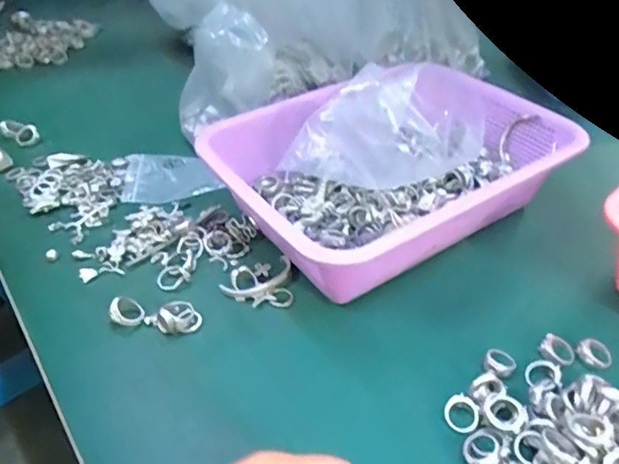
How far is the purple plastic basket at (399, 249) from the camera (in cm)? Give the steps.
Opposite edges: (292, 262), (562, 116)
True span: about 28.4 cm
Span in pixels = sqrt((562 - 292)^2 + (262 - 116)^2) = 307 px
Focal length: about 520 px
Distance = focal length * true span / span in pixels = 520 * 28.4 / 307 = 48.1 cm
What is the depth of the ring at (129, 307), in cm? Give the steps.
Opposite edges: (108, 312), (145, 312)
True span: about 2.8 cm
Span in pixels = 145 - 108 = 37 px
Distance = focal length * true span / span in pixels = 520 * 2.8 / 37 = 39.4 cm
